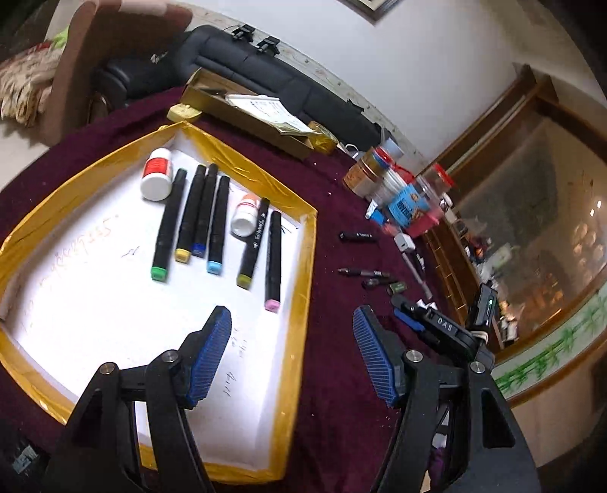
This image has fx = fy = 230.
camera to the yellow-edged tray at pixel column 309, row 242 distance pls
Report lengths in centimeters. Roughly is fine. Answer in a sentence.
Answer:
The yellow-edged tray at pixel column 309, row 242 is at a depth of 27 cm.
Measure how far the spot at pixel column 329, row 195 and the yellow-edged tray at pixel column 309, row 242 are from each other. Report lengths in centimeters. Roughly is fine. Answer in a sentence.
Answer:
The spot at pixel column 329, row 195 and the yellow-edged tray at pixel column 309, row 242 are 24 cm apart.
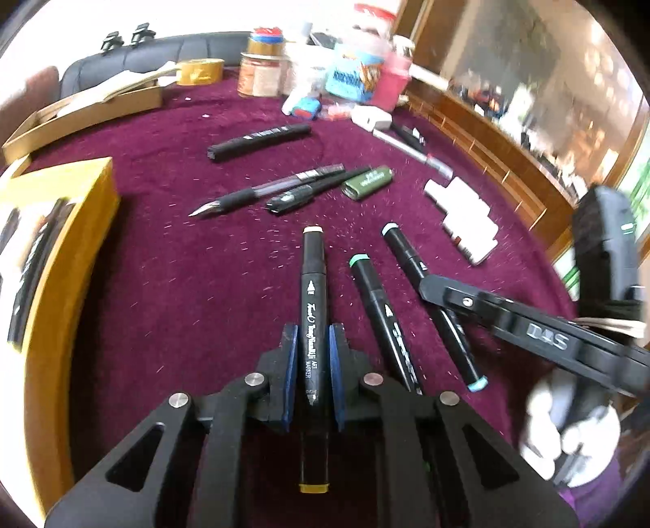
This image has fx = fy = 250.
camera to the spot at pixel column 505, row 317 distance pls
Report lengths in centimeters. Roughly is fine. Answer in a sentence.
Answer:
The spot at pixel column 505, row 317 is at a depth of 9 cm.
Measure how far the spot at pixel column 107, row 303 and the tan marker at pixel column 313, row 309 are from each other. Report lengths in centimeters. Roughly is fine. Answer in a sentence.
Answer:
The spot at pixel column 107, row 303 and the tan marker at pixel column 313, row 309 are 13 cm apart.
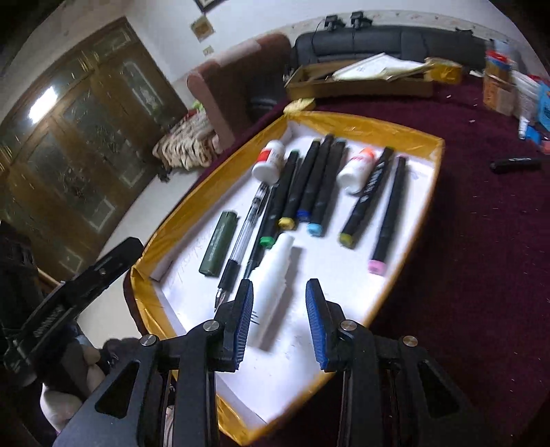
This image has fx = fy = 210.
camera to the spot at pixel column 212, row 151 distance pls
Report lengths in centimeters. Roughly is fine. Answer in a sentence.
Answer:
The spot at pixel column 212, row 151 is at a depth of 150 cm.
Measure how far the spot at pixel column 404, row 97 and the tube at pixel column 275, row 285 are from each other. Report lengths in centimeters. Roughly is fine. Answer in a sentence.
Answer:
The spot at pixel column 404, row 97 and the tube at pixel column 275, row 285 are 40 cm apart.
